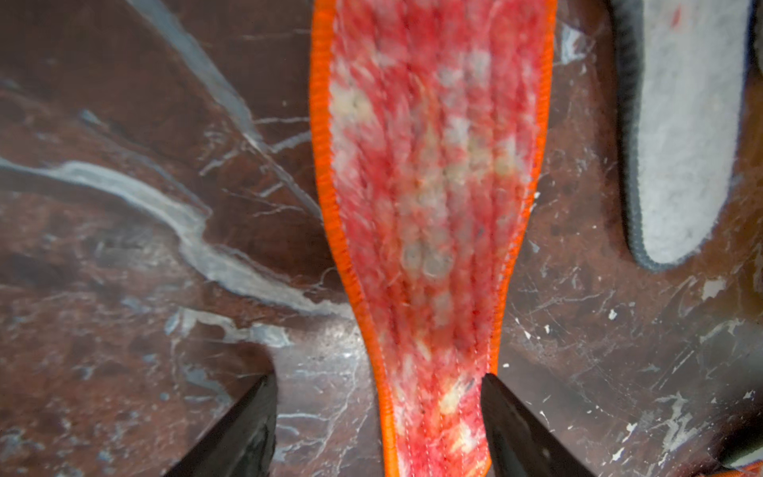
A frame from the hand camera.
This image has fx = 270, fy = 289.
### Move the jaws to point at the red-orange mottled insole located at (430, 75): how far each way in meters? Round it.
0.01 m right, 0.09 m up

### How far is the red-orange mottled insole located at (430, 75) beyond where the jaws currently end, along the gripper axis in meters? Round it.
0.02 m

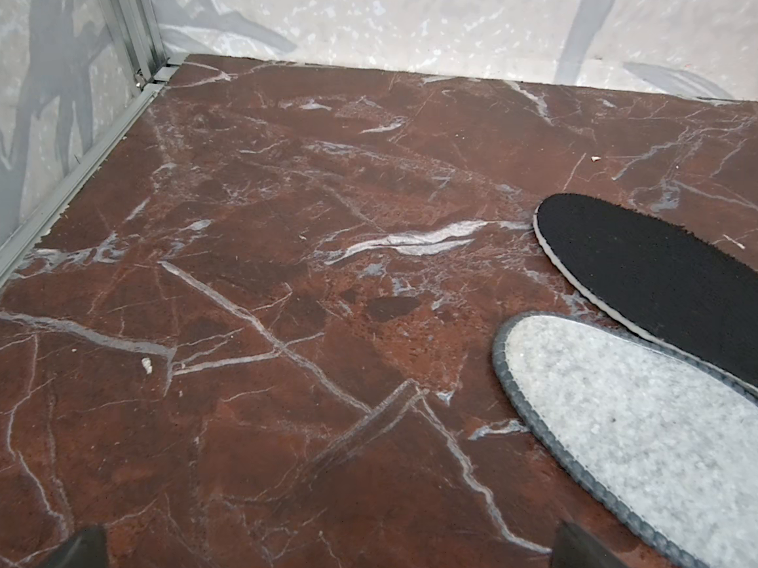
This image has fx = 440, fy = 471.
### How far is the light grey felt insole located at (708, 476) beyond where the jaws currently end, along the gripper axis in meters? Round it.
0.06 m

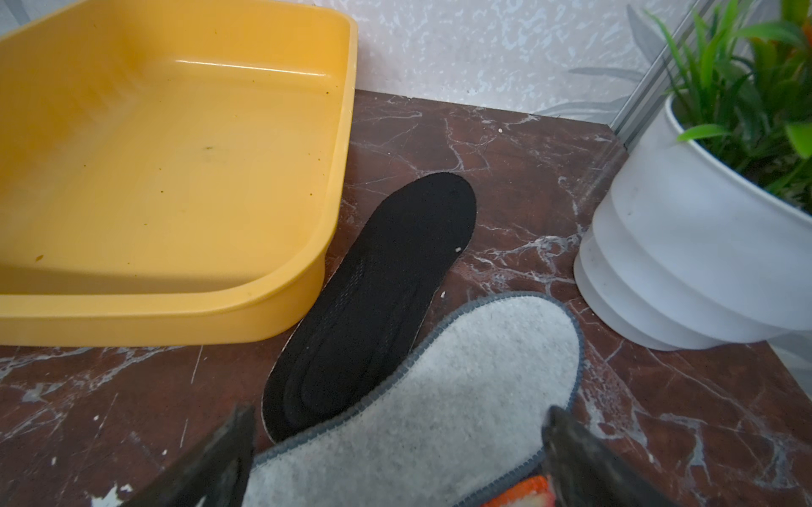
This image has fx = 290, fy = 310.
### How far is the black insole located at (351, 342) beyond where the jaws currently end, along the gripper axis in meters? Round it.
0.07 m

